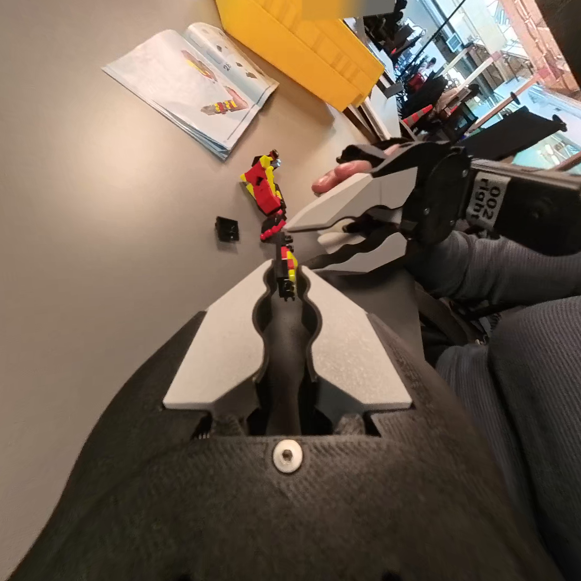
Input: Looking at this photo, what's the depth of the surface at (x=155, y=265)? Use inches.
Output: Around 5.6 in.
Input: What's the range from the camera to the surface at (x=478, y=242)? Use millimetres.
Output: Around 354 mm.
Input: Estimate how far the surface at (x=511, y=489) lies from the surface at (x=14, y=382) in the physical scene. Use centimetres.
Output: Around 38.9 cm.
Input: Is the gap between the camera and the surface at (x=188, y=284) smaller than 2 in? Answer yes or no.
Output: No.
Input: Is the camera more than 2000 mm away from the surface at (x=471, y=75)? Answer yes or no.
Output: Yes.
